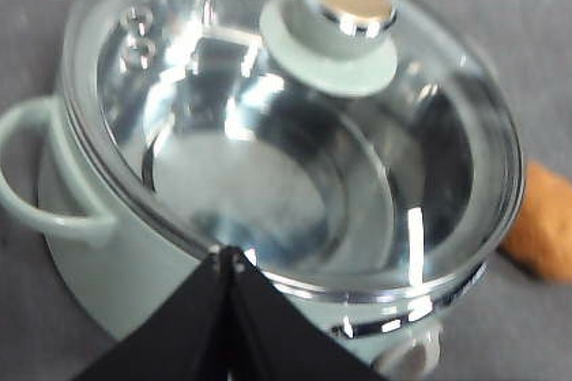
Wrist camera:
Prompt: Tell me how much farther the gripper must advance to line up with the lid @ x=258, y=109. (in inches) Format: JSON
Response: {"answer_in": 11.4}

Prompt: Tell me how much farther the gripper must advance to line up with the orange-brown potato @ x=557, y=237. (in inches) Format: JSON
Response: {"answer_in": 10.8}

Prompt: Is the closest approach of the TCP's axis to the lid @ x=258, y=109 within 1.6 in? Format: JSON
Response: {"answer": false}

